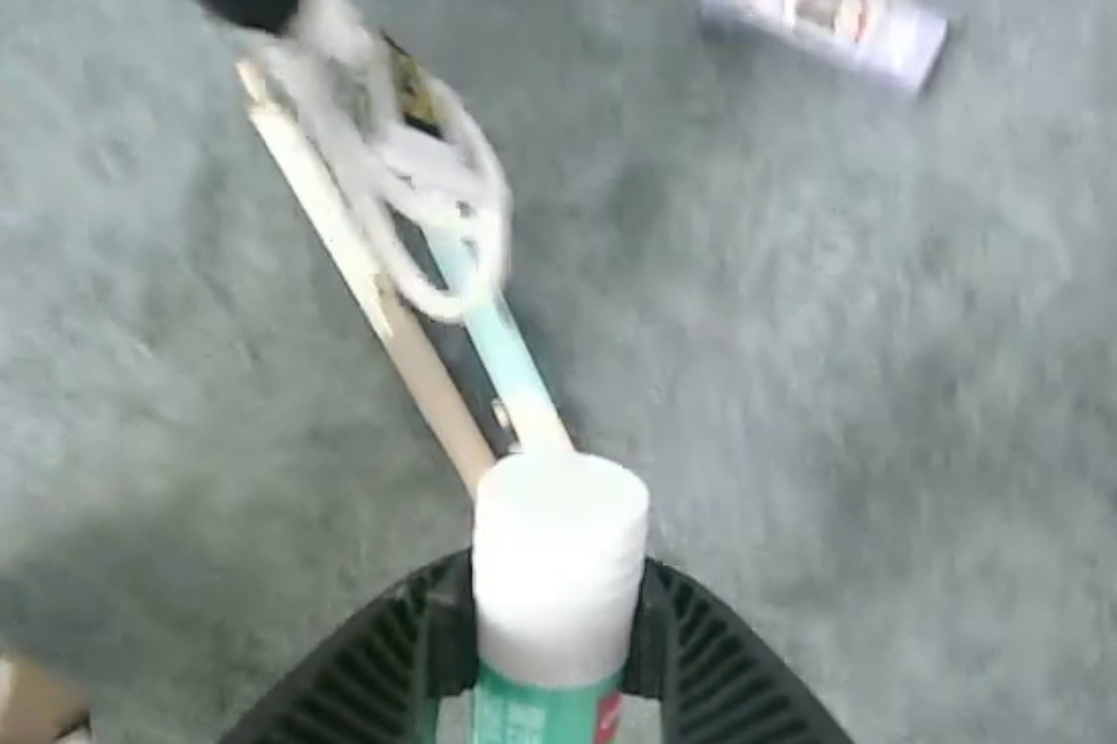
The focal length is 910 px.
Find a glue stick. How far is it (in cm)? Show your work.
Location: (560, 526)
Opposite edges: (477, 684), (619, 692)
Size in the image = sqrt((619 - 477)^2 + (692 - 684)^2) = 142 px
Actual size ≈ 1.9 cm
Distance from the camera = focal length * actual size / size in the image = 910 * 1.9 / 142 = 12.2 cm
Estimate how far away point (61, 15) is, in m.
0.268
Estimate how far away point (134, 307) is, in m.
0.262
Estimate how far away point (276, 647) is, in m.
0.262
